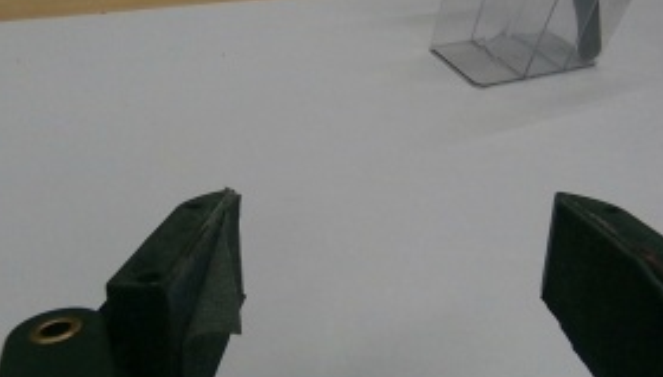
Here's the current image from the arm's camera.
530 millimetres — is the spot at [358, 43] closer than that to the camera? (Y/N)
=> Y.
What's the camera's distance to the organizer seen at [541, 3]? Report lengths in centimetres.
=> I'd estimate 31.7 centimetres.
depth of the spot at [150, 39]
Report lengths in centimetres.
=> Its depth is about 33.8 centimetres.
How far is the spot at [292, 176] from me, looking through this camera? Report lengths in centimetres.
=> That's 25.5 centimetres.
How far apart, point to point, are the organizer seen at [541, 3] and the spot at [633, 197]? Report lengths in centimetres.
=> I'd say 13.1 centimetres.
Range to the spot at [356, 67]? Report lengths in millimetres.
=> 345 millimetres, roughly.
